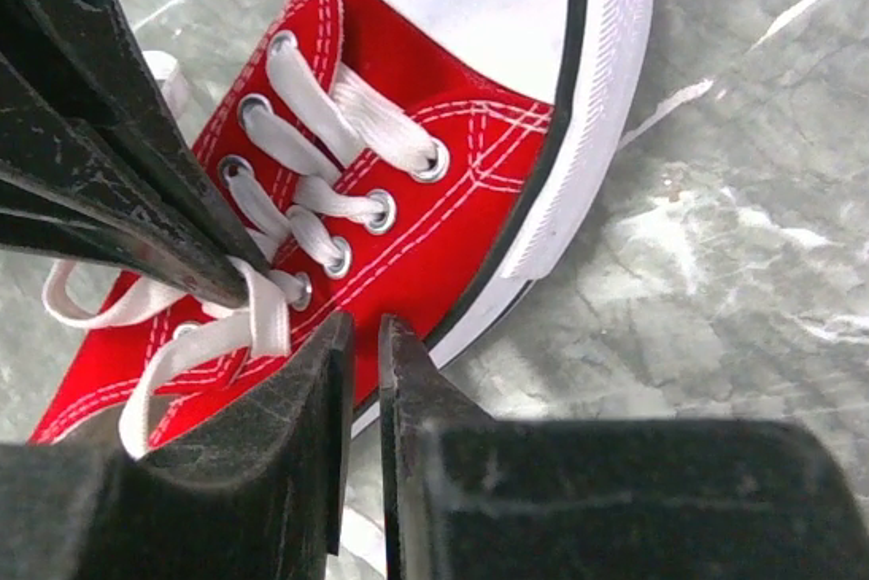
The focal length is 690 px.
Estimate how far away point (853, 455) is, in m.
0.145
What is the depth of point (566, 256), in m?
0.174
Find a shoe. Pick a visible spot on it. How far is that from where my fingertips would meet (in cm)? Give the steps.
Where the fingertips would meet: pixel (367, 333), depth ≈ 14.9 cm
Shoe: pixel (407, 142), depth ≈ 14.5 cm
Forward = object depth − fingertip depth = 14.5 − 14.9 = -0.4 cm
Right of the fingertips ≈ 0.9 cm
Down from the fingertips ≈ -4.0 cm
Straight-line distance = √(forward² + right² + down²) = √((-0.4)² + 0.9² + (-4.0)²) = 4.1 cm
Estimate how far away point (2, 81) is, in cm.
10.5
